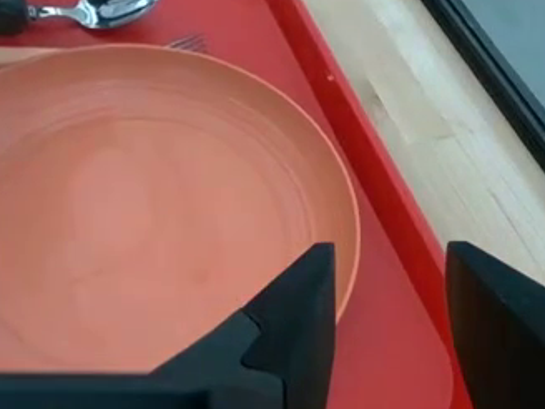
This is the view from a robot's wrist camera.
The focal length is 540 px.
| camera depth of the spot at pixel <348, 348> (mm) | 308 |
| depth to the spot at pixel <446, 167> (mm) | 399 |
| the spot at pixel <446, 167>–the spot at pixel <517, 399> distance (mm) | 348 |
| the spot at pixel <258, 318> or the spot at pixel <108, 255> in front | spot at pixel <258, 318> |
